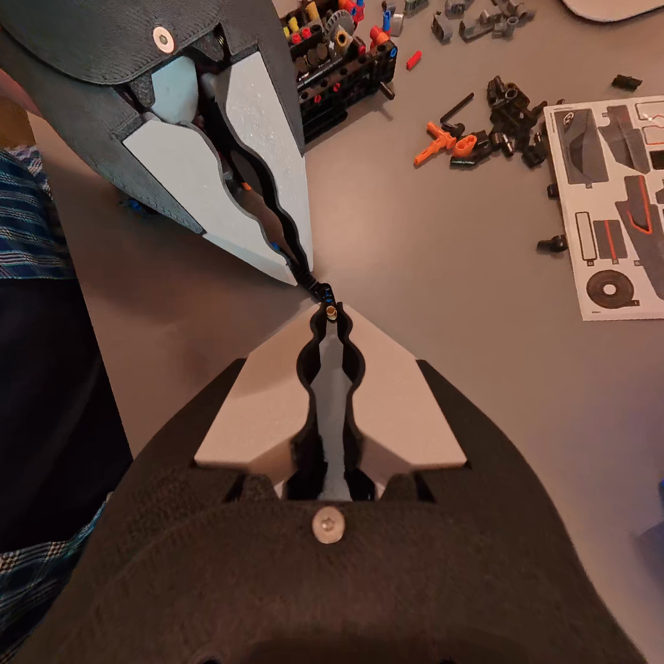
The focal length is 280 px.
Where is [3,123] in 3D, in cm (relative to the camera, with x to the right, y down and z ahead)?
(-66.3, -42.1, 56.3)

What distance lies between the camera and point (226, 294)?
187mm

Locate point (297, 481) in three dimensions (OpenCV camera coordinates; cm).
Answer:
(-1.9, 8.4, 15.7)

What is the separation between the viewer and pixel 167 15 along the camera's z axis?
0.09 m

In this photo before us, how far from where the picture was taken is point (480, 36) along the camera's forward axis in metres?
0.22

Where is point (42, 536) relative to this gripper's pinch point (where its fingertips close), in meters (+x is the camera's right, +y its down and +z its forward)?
(-0.161, 0.128, 0.002)

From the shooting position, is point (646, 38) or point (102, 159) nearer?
point (102, 159)

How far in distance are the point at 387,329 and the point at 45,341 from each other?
0.21m

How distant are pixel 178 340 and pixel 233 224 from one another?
9.3 centimetres

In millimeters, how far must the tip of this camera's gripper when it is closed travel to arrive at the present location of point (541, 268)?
134

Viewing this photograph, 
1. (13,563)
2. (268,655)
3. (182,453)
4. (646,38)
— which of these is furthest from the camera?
(646,38)

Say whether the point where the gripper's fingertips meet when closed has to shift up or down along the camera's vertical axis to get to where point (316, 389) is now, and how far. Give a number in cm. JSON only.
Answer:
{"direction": "down", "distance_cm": 5.0}

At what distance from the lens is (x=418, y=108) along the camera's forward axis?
20.9 centimetres

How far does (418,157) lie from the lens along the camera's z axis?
19.3 cm

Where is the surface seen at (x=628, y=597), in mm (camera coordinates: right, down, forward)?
(141, 127, 133)

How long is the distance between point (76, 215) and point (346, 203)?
8.04 inches

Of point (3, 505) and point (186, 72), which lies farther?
point (3, 505)

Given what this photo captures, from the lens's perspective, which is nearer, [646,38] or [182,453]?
[182,453]

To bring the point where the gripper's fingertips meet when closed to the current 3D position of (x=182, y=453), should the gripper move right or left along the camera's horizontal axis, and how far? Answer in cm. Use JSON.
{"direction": "left", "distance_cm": 3.5}

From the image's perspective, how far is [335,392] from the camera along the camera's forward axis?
16.7 centimetres

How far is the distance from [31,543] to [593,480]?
0.983ft

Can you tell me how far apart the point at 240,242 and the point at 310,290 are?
0.177 feet

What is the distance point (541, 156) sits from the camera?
0.19 metres

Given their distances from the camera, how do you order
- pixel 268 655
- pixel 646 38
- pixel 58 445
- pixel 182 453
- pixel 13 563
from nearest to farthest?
1. pixel 268 655
2. pixel 182 453
3. pixel 13 563
4. pixel 58 445
5. pixel 646 38

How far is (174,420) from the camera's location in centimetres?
7.3

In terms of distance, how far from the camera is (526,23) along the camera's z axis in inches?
8.56

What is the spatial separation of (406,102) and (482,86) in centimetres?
5.7
